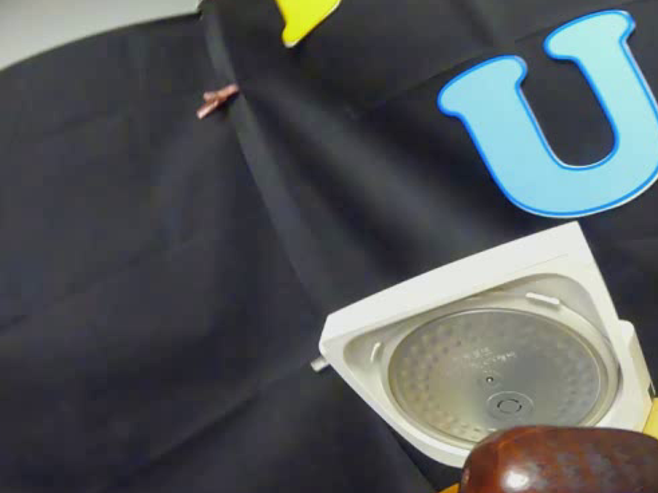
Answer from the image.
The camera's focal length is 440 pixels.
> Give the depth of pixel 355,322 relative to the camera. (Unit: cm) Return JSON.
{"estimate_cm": 33.6}
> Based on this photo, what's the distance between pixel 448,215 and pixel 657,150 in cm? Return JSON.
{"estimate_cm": 38.0}
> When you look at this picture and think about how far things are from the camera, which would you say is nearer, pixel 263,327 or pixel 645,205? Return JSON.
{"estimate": "pixel 645,205"}
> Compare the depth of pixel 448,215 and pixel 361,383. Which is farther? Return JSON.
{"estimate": "pixel 448,215"}
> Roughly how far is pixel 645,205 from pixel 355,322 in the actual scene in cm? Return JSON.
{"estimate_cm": 47.7}
